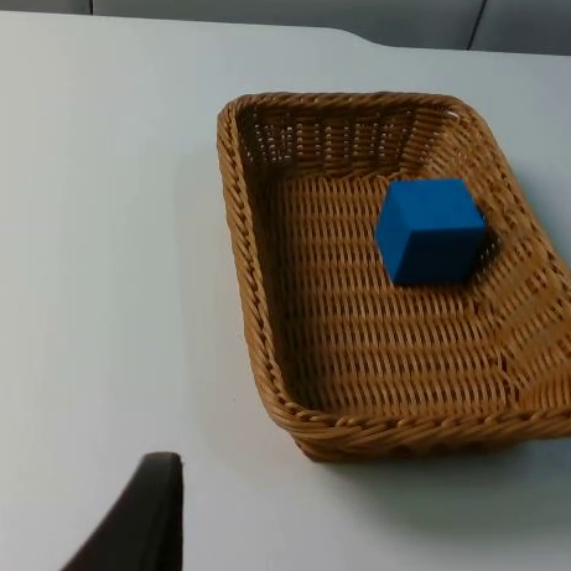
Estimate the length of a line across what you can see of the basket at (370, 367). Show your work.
Real size ≈ 19.8 cm
Edge pixels: (240, 291), (550, 245)
Apparent size = √((550 − 240)² + (291 − 245)²) = 313 px
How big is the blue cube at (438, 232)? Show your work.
Real size ≈ 7.6 cm
Edge pixels: (375, 232), (484, 232)
Apparent size = 484 − 375 = 109 px
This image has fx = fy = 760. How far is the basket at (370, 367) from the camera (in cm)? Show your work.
Distance = focal length × real size / apparent size = 760 × 19.8 / 313 = 48.1 cm
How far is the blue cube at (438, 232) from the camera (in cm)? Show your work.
Distance = focal length × real size / apparent size = 760 × 7.6 / 109 = 53.0 cm
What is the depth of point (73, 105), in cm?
65.1
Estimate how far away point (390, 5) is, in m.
0.789
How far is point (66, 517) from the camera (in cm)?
40.9
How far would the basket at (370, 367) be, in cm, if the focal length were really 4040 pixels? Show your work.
Distance = focal length × real size / apparent size = 4040 × 19.8 / 313 = 255.6 cm
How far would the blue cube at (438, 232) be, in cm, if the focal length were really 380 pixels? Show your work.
Distance = focal length × real size / apparent size = 380 × 7.6 / 109 = 26.5 cm
